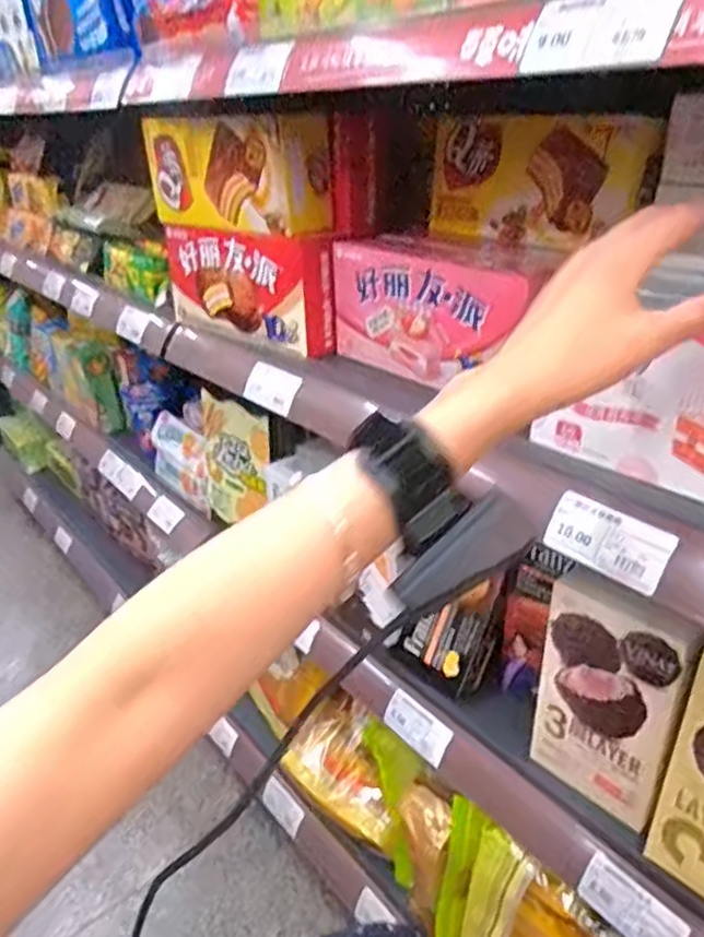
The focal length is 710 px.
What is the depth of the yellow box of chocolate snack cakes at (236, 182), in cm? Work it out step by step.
Endpoints: (150, 178), (331, 173)
Actual span ~ 18.3 cm
Span in the image = sqrt((331 - 150)**2 + (178 - 173)**2) = 181 px
Distance = focal length * actual span / span in the image = 710 * 18.3 / 181 = 71.8 cm
